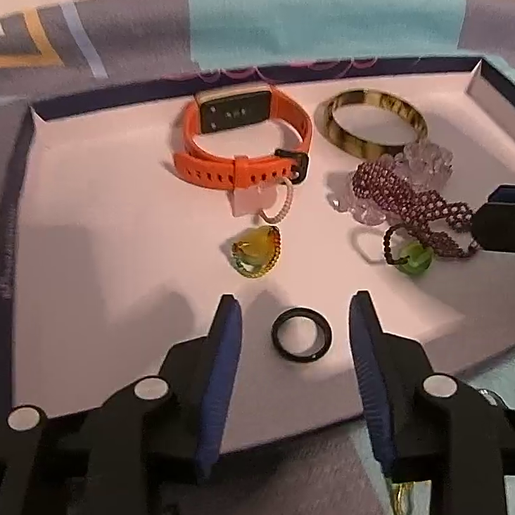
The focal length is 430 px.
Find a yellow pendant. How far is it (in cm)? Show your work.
Position in the image: (256, 251)
Endpoints: (255, 228), (255, 277)
Span in the image = 277 − 228 = 49 px
Actual span ≈ 2.0 cm
Depth = focal length × actual span / span in the image = 430 × 2.0 / 49 = 17.6 cm
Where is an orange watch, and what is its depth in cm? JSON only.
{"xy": [225, 108], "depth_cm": 22.5}
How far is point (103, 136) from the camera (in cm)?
22.0
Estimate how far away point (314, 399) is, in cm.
13.9
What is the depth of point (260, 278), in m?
0.17
